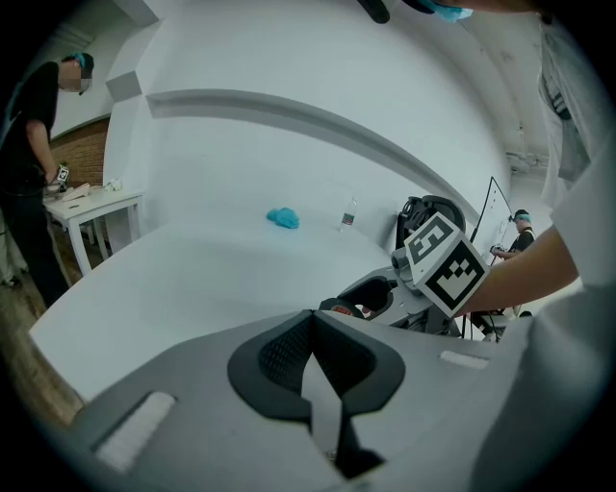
Question: Which of the two, the spot at pixel (238, 164) or the spot at pixel (397, 224), is further from the camera?
Answer: The spot at pixel (397, 224)

Question: Tell me the distance between the spot at pixel (368, 161) and the spot at pixel (346, 154).
Answer: 192 millimeters

Question: Find out if the spot at pixel (336, 243) is farther than 300 millimeters from the camera
Answer: Yes

Question: Based on this photo, what's the distance between the spot at pixel (336, 243) and the spot at pixel (238, 164)?
Answer: 830 millimeters

Question: Which sits closer to the camera, the spot at pixel (320, 125) or the spot at pixel (368, 161), in this frame?
Answer: The spot at pixel (320, 125)

Question: please estimate depth for the spot at pixel (222, 126)
Answer: 734 millimeters

Question: Depth reading at the spot at pixel (346, 154)?
Answer: 943 millimeters

